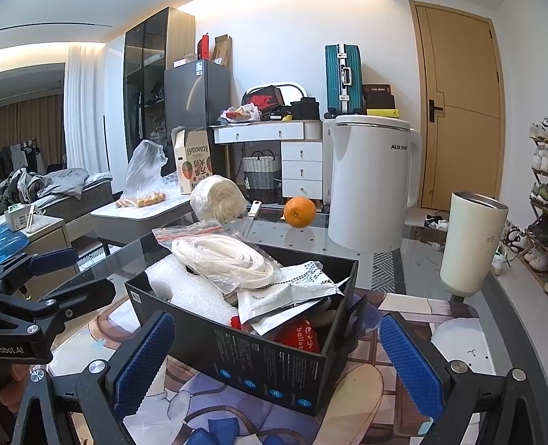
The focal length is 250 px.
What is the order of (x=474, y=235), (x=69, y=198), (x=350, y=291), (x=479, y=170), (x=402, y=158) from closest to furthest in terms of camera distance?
(x=350, y=291) → (x=474, y=235) → (x=402, y=158) → (x=69, y=198) → (x=479, y=170)

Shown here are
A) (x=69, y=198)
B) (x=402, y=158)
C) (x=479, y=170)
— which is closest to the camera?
(x=402, y=158)

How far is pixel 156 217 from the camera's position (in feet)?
3.172

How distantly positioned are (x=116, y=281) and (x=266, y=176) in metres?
1.953

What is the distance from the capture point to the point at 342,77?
164.8 cm

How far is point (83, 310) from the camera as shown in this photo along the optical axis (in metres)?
0.111

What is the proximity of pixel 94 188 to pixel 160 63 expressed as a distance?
168.3cm

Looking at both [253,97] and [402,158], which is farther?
[253,97]

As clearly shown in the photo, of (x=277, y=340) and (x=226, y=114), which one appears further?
(x=226, y=114)

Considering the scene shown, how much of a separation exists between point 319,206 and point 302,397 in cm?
200.4

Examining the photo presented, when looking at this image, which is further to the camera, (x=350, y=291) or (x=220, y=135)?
(x=220, y=135)

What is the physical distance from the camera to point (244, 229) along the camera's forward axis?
50.6 centimetres

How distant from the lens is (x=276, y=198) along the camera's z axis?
2.267 m

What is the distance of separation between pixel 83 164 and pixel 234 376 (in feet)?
12.417

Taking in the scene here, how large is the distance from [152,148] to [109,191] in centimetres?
97.2

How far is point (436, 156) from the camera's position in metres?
1.930

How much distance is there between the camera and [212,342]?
153 mm

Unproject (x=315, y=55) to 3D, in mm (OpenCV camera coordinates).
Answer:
(389, -1633, 1993)

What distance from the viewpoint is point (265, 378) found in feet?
0.474

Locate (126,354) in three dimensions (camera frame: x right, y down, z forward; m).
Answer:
(-0.052, 0.044, 0.066)

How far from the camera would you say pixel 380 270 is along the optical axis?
34.2cm

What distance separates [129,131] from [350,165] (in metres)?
3.097

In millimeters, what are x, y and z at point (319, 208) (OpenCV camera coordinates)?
(382, -124, 2097)
